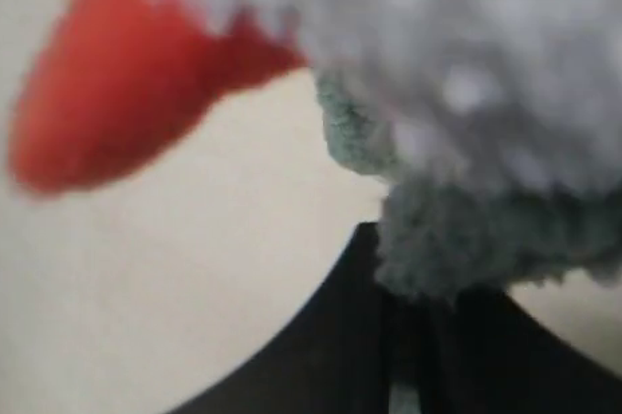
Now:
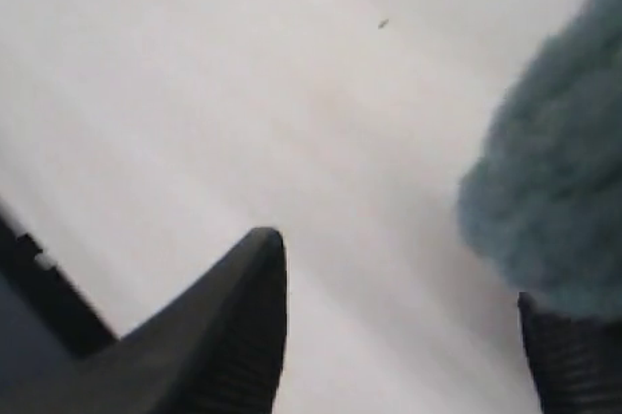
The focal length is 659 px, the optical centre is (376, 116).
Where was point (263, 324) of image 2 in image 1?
on the gripper
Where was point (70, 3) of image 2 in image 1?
[129, 363]
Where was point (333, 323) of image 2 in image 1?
out of view
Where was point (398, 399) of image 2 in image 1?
out of view
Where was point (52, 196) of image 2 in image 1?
out of view
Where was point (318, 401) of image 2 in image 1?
out of view
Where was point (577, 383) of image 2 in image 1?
on the gripper
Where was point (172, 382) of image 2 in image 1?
on the gripper
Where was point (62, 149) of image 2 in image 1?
out of view
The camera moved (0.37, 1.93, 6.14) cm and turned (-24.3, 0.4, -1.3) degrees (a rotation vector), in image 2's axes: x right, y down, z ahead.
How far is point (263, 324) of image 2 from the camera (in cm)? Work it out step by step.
Match in image 1: it moves with the camera, so can't triangulate
Depth by eye ~ 10.2 cm
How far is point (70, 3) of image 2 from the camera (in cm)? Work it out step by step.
Match in image 1: (129, 363)
Lens distortion: small
With the camera's turn undone = (129, 363) rotated by (24.3, -0.4, 1.3) degrees = (137, 68)
Shift in x = 137 - 70 = 67 px
Pixels from centre = 137 - 376 = -239 px
Depth = (focal length * move right - pixels from centre * move ahead) / shift = (659 * 0.37 - (-239) * 6.14) / 67 = (243.83 - (-1467.46)) / 67 = 1711.29 / 67 = 25.5 cm
